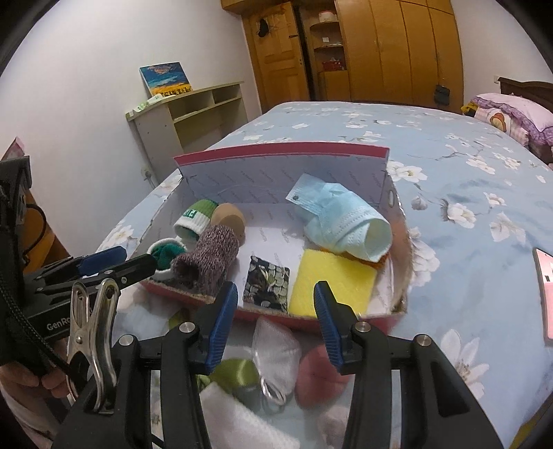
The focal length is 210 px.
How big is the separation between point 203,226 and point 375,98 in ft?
9.282

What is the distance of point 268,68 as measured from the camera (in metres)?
2.598

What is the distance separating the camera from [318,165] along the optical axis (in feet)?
0.756

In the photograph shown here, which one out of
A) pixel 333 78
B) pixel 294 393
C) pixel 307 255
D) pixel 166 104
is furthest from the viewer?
pixel 333 78

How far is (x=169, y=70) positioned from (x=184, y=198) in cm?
184.9

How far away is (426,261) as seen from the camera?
7.08 inches

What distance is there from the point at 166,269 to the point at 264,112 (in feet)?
11.820

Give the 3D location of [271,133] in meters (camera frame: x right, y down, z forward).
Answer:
(-0.017, -0.308, 0.617)

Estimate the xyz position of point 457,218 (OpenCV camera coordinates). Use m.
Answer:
(0.242, -0.018, 0.210)

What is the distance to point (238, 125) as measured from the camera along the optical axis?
6.701 feet

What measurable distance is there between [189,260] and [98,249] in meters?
0.324

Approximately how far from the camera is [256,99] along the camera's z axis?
9.629 feet

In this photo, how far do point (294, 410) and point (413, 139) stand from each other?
646 millimetres

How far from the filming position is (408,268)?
0.140m

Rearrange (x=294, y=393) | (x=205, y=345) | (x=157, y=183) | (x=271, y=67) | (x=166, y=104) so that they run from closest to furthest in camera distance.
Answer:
(x=205, y=345) < (x=294, y=393) < (x=166, y=104) < (x=157, y=183) < (x=271, y=67)

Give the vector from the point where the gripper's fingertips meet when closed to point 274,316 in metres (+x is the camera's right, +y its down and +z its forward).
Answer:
(-0.003, 0.022, 0.012)

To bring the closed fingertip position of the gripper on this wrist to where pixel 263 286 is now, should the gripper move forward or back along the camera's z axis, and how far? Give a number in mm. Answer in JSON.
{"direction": "forward", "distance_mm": 43}

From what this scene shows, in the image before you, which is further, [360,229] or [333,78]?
[333,78]

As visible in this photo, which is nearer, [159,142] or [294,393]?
[294,393]

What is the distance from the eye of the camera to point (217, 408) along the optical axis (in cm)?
9.5

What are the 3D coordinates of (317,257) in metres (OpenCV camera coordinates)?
(0.036, 0.023, 0.189)

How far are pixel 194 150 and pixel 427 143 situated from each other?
1.910m

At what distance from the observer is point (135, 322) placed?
7.45 inches

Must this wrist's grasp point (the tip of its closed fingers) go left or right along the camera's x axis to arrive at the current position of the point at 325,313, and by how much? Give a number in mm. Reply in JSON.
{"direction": "right", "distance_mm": 21}

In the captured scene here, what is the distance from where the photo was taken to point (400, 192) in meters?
0.268

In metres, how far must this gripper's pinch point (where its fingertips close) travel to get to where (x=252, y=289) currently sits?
0.054

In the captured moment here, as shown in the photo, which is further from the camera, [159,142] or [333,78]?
[333,78]
